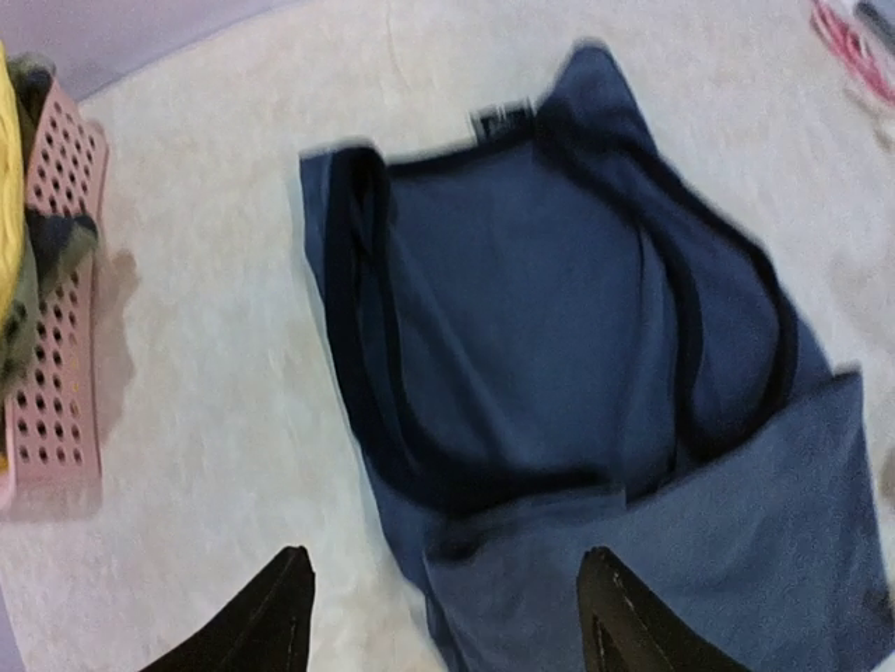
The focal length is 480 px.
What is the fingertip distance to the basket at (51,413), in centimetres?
25.9 cm
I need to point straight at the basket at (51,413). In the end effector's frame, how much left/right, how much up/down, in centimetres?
23.1 cm to the left, 4.7 cm down
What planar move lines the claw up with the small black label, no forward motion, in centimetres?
3.0 cm to the right, 8.7 cm up
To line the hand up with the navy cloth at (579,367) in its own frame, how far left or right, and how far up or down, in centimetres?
6.8 cm to the right, 3.0 cm down
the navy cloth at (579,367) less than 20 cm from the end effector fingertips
yes
